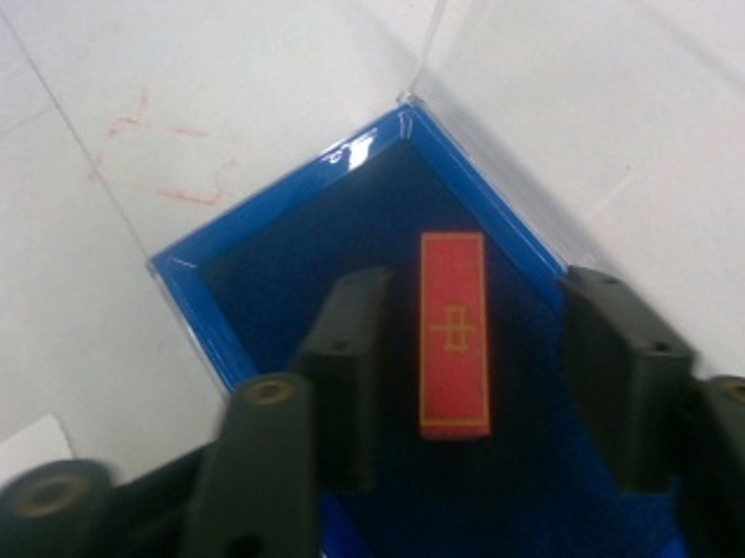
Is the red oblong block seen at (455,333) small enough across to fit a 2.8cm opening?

yes

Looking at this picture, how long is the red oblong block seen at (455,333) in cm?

4.0cm

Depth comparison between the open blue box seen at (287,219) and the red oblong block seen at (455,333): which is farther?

the open blue box

